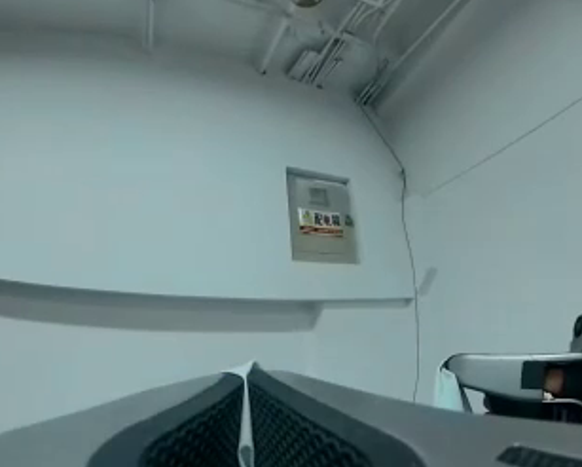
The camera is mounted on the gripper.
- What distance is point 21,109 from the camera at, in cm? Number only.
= 100.7
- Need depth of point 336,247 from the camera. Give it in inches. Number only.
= 64.1
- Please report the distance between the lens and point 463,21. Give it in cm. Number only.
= 155.8
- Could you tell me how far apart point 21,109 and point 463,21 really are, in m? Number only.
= 2.699
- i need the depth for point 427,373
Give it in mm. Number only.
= 1593
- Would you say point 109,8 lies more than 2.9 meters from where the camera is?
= no
